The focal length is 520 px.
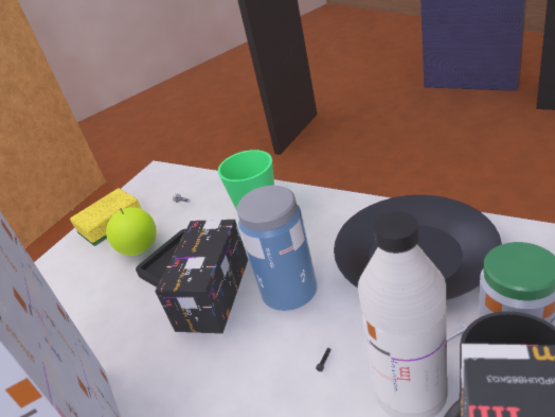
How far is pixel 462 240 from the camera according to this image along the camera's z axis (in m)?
0.609

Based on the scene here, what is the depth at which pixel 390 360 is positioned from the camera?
409 mm

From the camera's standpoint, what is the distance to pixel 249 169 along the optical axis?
72.5cm

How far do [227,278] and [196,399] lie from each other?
0.137 metres

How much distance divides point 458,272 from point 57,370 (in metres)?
0.414

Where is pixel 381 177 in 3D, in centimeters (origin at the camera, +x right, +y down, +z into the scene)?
(41.7, -12.3, 210.0)

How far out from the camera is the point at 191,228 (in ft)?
2.061

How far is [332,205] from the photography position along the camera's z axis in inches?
28.45

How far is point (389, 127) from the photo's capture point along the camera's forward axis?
239.4 centimetres

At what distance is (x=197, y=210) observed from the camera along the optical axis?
30.69 inches

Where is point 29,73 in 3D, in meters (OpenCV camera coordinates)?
(-1.012, -0.548, 2.108)

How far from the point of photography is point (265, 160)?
2.315 ft

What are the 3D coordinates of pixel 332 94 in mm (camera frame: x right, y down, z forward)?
(289, -601, 2784)

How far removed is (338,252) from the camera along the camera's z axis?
2.020 feet

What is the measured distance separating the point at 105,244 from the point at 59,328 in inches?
13.14

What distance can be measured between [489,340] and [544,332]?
0.041 m
